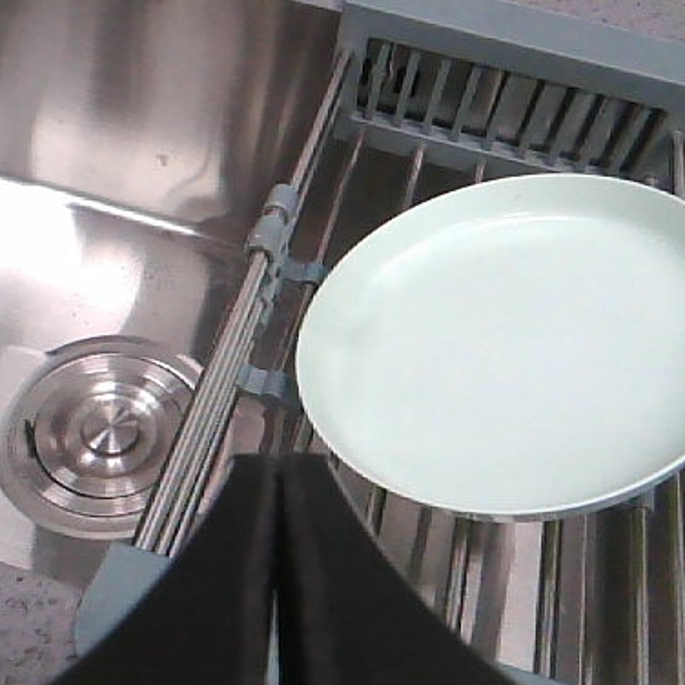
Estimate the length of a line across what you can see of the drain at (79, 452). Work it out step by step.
Physical size ≈ 12.8 cm
Endpoints: (46, 527), (130, 339)
Size in the image = √((130 - 46)² + (527 - 339)²) = 206 px
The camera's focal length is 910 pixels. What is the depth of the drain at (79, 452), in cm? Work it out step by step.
Distance from the camera = focal length · physical size / size in the image = 910 · 12.8 / 206 = 56.5 cm
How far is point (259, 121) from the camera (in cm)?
55.4
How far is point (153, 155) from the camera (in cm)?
59.6
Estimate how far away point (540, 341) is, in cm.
38.8
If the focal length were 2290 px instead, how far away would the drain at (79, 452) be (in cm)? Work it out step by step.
Distance from the camera = focal length · physical size / size in the image = 2290 · 12.8 / 206 = 142.3 cm
